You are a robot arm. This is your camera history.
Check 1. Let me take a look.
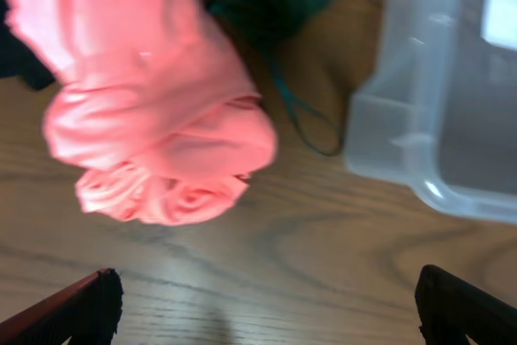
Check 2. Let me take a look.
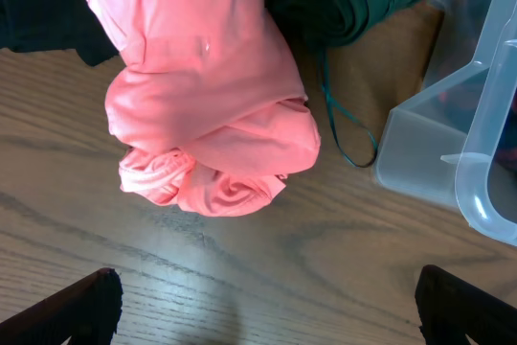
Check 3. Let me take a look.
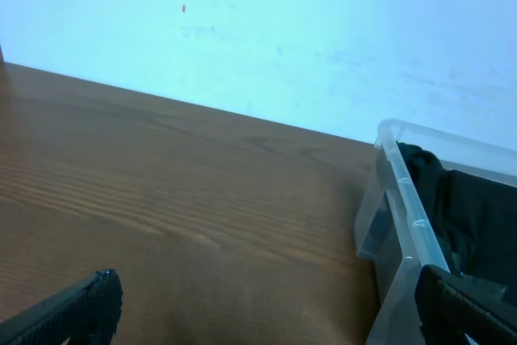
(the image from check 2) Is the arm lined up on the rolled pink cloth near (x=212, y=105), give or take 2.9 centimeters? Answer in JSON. {"value": false}
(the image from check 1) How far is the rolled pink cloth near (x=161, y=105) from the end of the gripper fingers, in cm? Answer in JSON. {"value_cm": 15.5}
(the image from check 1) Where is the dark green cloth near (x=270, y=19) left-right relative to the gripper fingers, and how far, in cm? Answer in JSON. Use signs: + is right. {"right_cm": 0.6}
